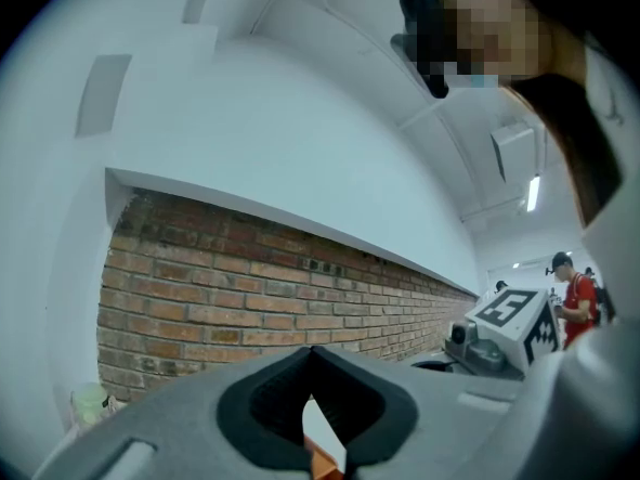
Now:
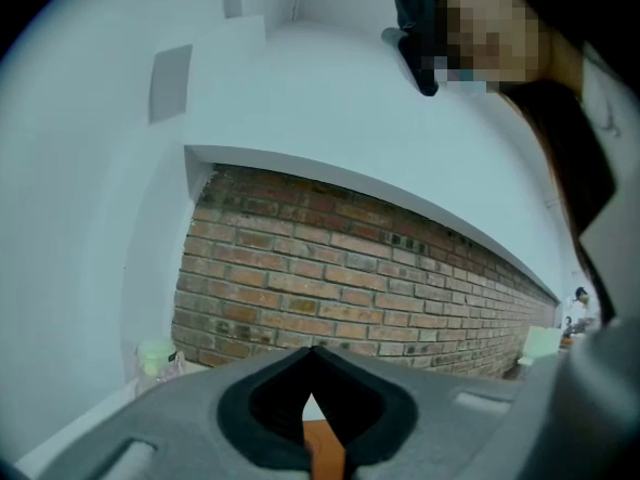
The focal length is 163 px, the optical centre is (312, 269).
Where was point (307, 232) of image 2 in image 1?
[226, 262]
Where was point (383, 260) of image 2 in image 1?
[302, 285]
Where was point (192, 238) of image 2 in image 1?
[109, 270]
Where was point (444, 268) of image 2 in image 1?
[360, 285]
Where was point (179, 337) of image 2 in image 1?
[107, 377]
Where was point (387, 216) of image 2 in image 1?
[305, 243]
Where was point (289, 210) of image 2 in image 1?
[208, 240]
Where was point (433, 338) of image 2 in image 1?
[356, 349]
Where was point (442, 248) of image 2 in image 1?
[357, 269]
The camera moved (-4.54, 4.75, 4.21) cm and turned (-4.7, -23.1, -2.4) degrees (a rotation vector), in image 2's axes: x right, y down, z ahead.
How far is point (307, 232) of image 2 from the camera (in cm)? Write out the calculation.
In image 1: (226, 262)
Lens distortion: too large to triangulate
Depth by eye ≈ 53.2 cm
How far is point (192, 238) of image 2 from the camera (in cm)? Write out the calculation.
In image 1: (109, 270)
Lens distortion: too large to triangulate
Depth by eye ≈ 46.9 cm
